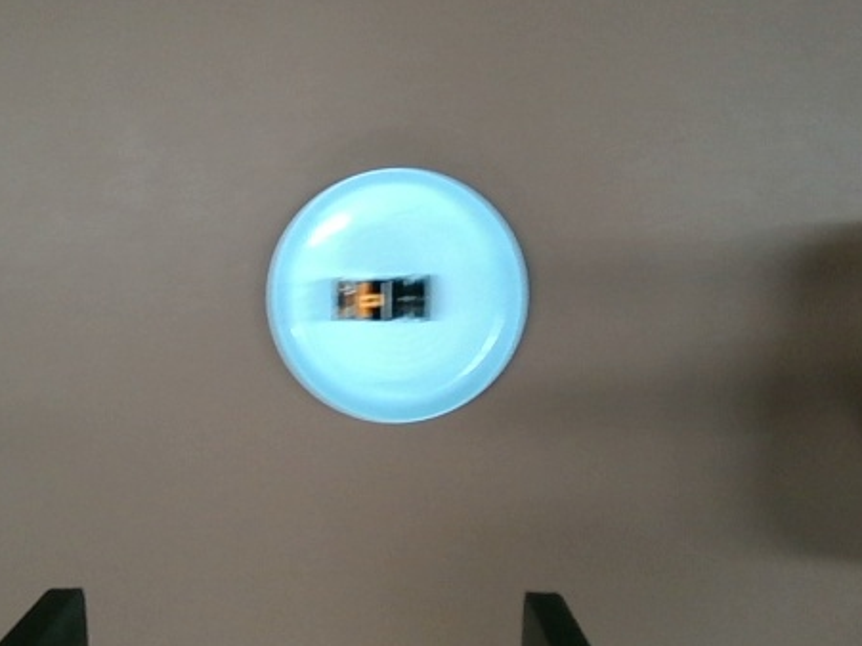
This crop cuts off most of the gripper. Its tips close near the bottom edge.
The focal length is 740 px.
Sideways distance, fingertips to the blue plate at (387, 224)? 1.4 inches right.
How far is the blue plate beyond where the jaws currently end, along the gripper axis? 15.4 inches.
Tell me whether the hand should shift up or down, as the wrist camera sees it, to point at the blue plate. Up.
